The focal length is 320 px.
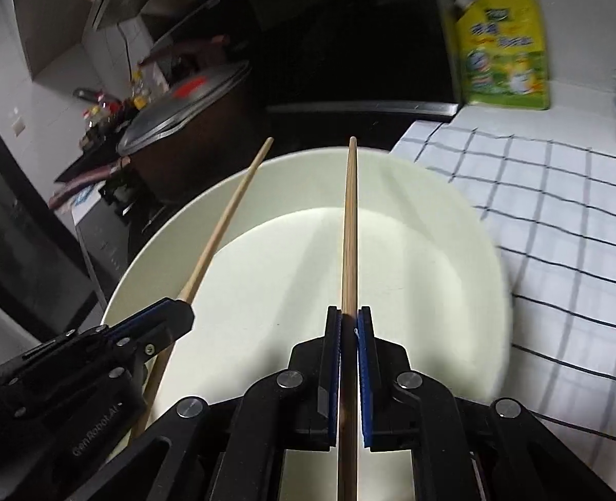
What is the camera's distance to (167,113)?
27.7 cm

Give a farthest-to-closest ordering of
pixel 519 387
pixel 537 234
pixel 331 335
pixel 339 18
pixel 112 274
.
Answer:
pixel 112 274, pixel 339 18, pixel 537 234, pixel 519 387, pixel 331 335

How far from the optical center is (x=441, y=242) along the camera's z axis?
8.15 inches

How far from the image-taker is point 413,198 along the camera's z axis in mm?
217

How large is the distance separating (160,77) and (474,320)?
1.101m

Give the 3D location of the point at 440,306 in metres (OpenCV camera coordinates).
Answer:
(0.085, 0.037, 0.189)

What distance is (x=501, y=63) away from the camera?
319 mm

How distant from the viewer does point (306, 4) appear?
0.392 m

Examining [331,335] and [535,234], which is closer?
[331,335]

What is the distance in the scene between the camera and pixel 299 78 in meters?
0.537

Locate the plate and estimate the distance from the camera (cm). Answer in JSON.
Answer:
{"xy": [468, 255], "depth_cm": 16.8}

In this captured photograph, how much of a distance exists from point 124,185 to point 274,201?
608 mm

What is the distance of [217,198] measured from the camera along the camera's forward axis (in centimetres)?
29.3

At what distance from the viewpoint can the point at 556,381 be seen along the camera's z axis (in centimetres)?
14.1

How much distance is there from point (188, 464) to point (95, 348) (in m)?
0.108

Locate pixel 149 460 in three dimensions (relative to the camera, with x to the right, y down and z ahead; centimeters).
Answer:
(-3.7, 4.6, 5.2)

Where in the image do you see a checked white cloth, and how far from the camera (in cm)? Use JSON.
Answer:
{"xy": [602, 214], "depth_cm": 18.9}

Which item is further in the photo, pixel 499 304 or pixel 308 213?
pixel 308 213

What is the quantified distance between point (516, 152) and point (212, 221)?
1.063ft
